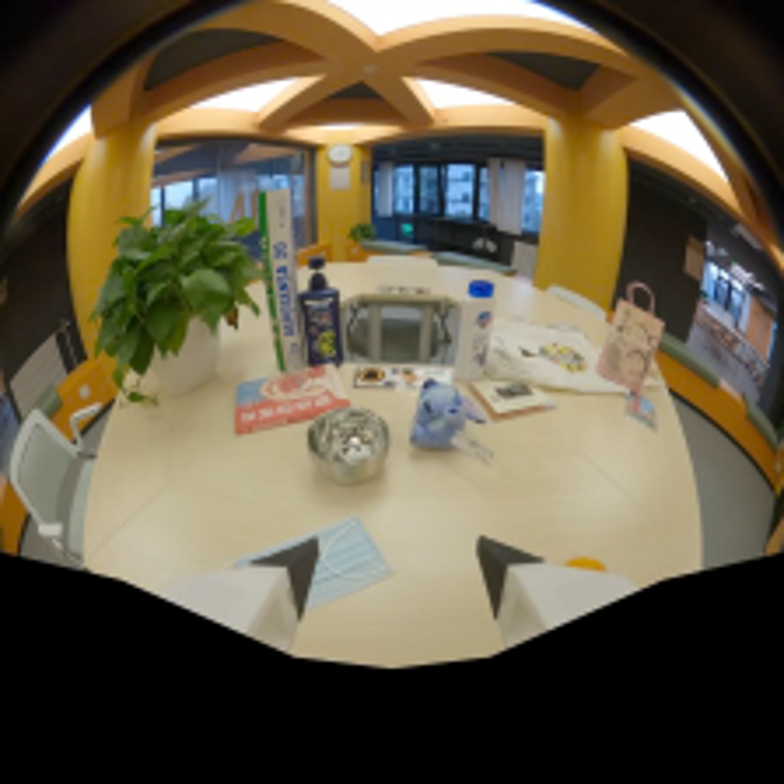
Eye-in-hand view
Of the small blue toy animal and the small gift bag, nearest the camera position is the small blue toy animal.
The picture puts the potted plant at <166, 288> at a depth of 14.0in.
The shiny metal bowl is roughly 4.2in across.
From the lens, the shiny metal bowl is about 16.6in away.
